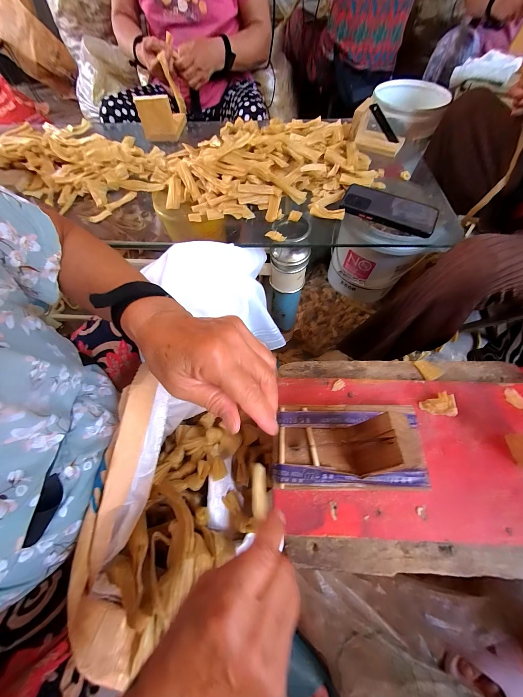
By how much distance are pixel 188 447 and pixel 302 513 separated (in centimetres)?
17.3

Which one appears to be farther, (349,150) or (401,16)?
(401,16)

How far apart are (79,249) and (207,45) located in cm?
75.3

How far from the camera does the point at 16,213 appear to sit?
0.21 metres

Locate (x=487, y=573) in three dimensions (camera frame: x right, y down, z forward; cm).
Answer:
(22.1, 22.0, 23.5)

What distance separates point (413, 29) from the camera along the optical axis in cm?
121.6

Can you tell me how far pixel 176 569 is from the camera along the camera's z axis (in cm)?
27.0

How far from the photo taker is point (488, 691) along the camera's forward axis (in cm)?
36.8

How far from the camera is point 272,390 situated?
7.95 inches

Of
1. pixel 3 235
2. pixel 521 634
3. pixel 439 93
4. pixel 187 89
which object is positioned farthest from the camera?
pixel 439 93

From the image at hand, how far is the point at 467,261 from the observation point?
0.37m

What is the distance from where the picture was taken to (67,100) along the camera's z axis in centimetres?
150.1

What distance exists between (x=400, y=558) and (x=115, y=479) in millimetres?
308

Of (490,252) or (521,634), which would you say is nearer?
(490,252)

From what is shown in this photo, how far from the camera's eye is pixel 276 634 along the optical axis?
15.9cm

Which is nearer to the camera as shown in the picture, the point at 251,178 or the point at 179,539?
the point at 179,539

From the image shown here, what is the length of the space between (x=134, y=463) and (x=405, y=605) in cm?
53.1

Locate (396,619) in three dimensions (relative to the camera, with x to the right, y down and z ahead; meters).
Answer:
(0.238, 0.477, 0.424)

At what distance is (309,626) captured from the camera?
0.46 meters

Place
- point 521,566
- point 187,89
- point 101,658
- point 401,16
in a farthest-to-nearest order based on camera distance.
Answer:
point 401,16 > point 187,89 > point 101,658 > point 521,566

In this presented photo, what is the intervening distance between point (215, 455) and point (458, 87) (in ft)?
3.98

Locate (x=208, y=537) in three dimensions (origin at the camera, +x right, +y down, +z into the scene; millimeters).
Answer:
(-67, 238, 305)

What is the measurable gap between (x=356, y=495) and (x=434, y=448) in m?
0.11
